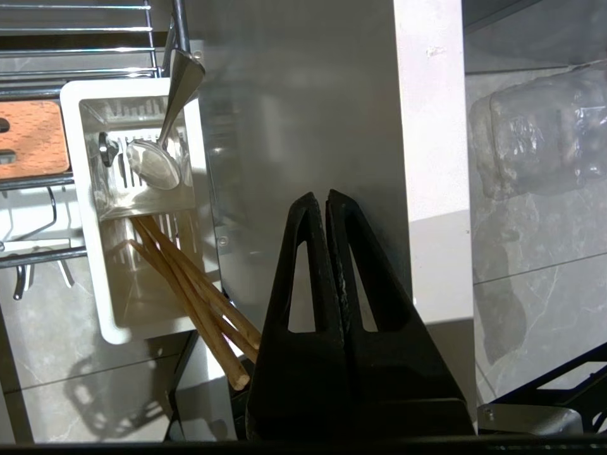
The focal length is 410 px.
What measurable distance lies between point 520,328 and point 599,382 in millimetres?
846

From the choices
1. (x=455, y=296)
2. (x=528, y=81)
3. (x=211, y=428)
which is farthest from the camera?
(x=528, y=81)

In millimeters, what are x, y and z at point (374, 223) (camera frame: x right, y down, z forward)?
(21, -1, 123)

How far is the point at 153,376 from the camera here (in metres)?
0.857

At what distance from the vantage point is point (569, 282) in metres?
1.257

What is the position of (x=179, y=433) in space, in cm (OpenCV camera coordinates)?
(-20.3, 33.4, 64.6)

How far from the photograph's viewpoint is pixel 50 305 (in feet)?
2.490

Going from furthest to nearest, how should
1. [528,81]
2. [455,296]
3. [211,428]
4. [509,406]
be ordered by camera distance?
[528,81]
[211,428]
[509,406]
[455,296]

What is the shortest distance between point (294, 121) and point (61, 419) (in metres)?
0.911

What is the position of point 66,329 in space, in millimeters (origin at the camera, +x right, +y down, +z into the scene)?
(-469, 202, 778)

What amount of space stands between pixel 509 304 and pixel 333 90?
1222 mm

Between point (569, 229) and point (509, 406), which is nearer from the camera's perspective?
point (509, 406)

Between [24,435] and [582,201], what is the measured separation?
1.518 m

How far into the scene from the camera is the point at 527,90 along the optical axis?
1.053 m

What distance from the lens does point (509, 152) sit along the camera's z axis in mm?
1089

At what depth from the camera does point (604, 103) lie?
1062mm

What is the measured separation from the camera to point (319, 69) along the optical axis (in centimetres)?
14.5

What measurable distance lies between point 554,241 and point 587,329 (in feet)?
1.147

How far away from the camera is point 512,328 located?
1.201 meters

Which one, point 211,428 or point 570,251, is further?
point 570,251

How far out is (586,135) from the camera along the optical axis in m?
1.090

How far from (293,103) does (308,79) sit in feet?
0.056

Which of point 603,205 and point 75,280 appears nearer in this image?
point 75,280
